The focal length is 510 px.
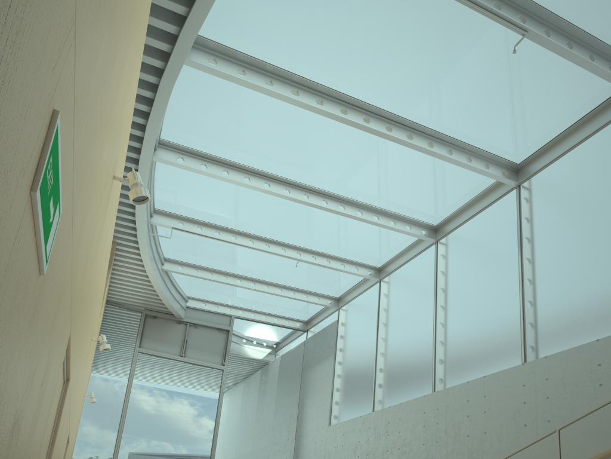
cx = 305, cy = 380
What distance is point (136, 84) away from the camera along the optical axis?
10.6ft

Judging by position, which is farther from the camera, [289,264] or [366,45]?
[289,264]

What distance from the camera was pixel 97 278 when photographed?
3762 mm

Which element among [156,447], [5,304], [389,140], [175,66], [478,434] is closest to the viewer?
[5,304]

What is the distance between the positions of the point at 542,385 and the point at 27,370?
564 cm

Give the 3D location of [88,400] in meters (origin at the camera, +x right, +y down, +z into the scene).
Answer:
(-4.43, 0.38, 10.33)

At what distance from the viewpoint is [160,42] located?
4.55 m

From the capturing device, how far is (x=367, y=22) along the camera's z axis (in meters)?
4.80

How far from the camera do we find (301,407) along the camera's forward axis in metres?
12.1

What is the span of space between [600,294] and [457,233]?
2.95 m

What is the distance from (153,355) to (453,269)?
6.62m

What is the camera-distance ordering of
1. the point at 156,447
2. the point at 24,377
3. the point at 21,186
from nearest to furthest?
the point at 21,186
the point at 24,377
the point at 156,447

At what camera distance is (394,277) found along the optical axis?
30.6 ft

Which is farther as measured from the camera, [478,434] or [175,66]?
[478,434]

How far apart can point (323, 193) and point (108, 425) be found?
250 inches

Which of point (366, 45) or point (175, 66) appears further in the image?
point (366, 45)

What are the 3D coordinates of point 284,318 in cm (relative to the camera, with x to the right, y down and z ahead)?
(-51, -157, 1263)

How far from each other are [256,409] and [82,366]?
721cm

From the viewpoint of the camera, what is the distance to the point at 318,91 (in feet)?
18.5

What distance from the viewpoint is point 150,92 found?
16.8 ft

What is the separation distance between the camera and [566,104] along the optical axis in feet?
18.6

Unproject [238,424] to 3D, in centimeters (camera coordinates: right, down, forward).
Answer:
(-153, 97, 1154)

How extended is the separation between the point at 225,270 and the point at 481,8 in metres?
6.69
